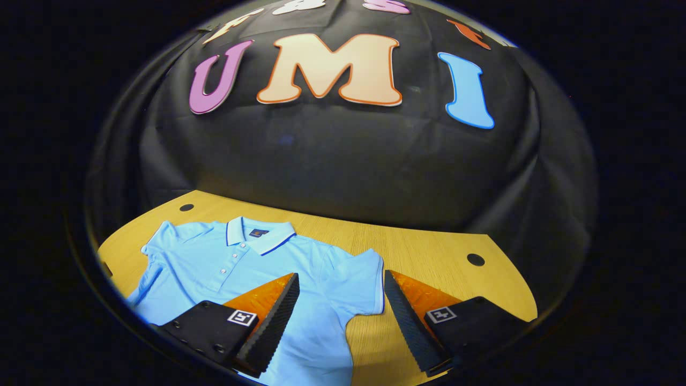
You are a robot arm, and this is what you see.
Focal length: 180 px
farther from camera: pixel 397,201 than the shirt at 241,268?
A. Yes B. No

A

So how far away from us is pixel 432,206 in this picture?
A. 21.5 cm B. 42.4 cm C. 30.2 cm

B

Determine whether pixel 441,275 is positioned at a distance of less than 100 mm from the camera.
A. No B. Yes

A

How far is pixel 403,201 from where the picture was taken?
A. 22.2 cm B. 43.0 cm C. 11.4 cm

B

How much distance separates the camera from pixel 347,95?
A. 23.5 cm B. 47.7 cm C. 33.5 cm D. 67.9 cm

C

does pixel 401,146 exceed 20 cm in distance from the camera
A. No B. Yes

B

